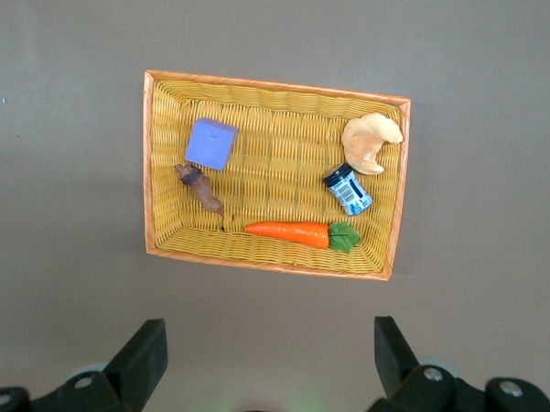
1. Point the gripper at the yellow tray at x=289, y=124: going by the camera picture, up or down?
Up, in the image.
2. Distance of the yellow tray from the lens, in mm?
About 572 mm.
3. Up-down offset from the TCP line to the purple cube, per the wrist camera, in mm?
It's 100 mm up.
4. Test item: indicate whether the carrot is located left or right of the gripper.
Going by the photo, right.
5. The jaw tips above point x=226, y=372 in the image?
Yes.
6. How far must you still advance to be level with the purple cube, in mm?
About 367 mm along the axis.
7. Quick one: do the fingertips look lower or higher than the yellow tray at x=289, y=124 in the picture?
The fingertips are lower in the picture.
